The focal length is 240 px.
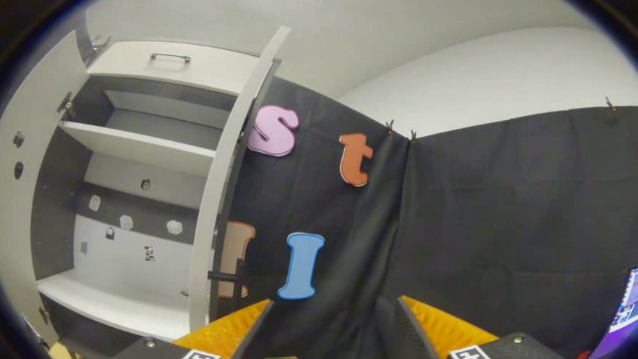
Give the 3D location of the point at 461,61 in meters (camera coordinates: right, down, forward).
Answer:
(0.894, -0.920, 1.129)

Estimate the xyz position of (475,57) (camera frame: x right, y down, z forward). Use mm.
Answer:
(953, -924, 1032)

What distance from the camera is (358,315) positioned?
3.014ft

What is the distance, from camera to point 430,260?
0.797 m

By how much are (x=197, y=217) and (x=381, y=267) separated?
822 millimetres

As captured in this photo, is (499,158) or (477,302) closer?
(477,302)

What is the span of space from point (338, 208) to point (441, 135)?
2.132ft

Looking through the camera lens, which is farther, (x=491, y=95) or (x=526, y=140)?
(x=491, y=95)

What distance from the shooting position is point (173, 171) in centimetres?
63.1

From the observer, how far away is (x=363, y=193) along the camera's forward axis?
1.023 m

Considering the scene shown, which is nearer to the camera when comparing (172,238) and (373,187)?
(172,238)

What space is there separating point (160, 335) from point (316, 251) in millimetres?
695

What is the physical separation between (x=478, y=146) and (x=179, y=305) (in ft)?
4.324

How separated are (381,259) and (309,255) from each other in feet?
1.150

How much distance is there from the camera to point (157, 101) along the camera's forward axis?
1.607 ft

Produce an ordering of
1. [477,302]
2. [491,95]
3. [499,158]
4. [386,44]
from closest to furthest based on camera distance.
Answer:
[477,302]
[499,158]
[491,95]
[386,44]

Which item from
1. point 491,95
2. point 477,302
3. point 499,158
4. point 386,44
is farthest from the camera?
point 386,44

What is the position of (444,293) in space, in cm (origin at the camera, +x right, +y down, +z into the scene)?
(47.0, 47.2, 67.6)

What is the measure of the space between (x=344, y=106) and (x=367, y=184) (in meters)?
0.455

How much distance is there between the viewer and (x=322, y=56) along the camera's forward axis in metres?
1.768

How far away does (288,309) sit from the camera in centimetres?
84.4

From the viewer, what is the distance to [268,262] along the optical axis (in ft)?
2.685

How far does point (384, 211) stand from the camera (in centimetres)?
101.8
